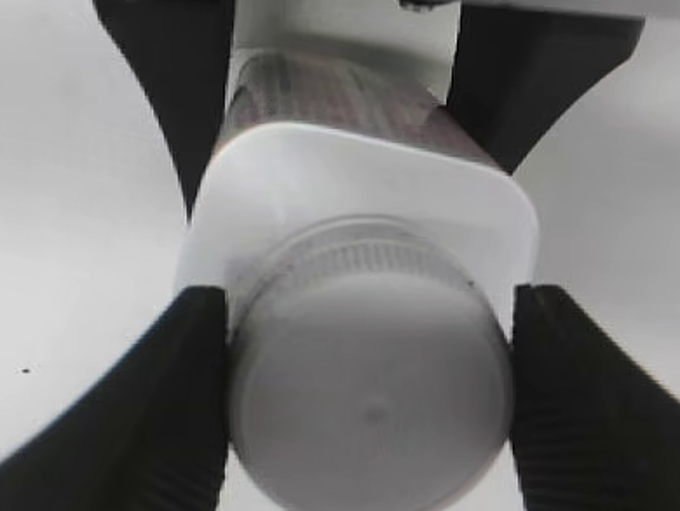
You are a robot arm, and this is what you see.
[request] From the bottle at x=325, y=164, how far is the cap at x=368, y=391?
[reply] About 36 millimeters.
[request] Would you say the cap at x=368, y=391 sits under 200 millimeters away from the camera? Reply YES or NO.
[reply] YES.
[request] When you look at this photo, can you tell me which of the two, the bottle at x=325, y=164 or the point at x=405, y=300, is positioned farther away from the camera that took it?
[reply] The bottle at x=325, y=164.
